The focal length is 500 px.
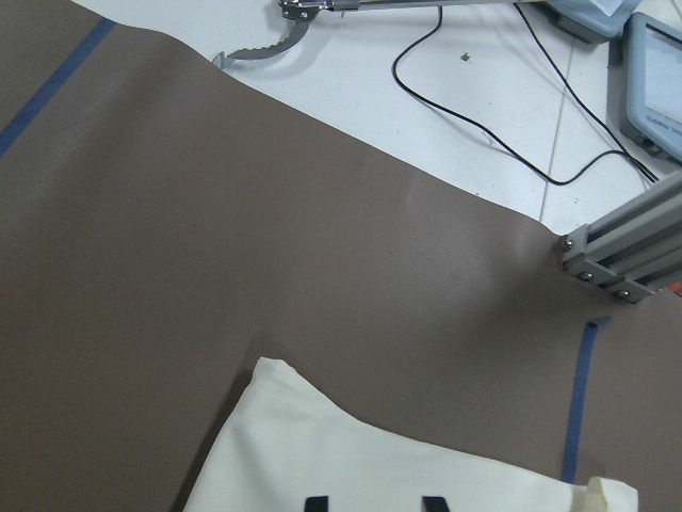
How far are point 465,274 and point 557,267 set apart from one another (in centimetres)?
7.9

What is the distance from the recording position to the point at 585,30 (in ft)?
2.140

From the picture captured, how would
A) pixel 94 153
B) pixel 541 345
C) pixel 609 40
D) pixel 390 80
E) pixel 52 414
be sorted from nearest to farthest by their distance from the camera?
pixel 52 414, pixel 94 153, pixel 541 345, pixel 390 80, pixel 609 40

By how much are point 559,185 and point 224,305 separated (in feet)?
1.391

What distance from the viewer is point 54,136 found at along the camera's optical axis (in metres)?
0.301

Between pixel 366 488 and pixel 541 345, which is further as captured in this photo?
pixel 541 345

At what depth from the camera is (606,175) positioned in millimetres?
583

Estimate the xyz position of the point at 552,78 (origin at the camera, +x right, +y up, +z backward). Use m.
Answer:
(0.266, 0.227, -0.623)

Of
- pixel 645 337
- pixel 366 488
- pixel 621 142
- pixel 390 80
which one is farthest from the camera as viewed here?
pixel 621 142

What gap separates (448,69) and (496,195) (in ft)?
0.547

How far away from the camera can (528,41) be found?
2.094 feet

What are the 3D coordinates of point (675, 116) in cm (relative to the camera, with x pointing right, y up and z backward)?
(42.1, 17.9, -62.2)

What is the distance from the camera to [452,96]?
56.0 cm

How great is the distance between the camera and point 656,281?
13.64 inches

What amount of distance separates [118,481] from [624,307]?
0.357 m

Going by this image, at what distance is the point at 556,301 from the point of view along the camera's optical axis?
0.360 meters

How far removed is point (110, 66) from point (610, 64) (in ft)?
2.081

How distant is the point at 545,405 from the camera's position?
0.326m

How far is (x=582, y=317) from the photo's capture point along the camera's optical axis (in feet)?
1.184

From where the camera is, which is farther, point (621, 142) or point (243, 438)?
point (621, 142)

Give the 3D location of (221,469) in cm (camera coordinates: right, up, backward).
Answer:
(-6.2, -11.0, -25.7)

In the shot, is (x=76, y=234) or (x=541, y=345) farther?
(x=541, y=345)

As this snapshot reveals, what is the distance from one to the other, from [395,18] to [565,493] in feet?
1.692
